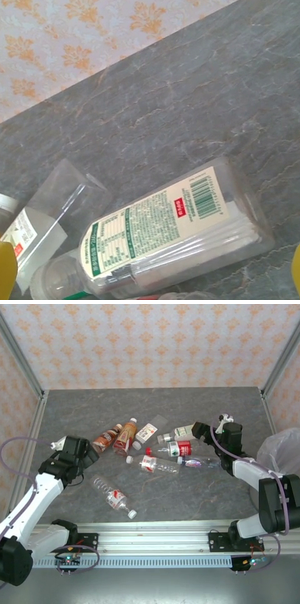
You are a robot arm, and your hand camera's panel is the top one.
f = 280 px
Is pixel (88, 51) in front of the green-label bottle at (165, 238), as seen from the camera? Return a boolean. false
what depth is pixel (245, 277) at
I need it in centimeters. about 19.7 cm
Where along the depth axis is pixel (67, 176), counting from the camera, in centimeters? about 29.5 cm
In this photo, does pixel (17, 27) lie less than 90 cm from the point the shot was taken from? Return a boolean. true
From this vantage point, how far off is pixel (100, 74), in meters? about 0.477 m
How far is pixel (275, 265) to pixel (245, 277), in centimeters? about 2.2 cm
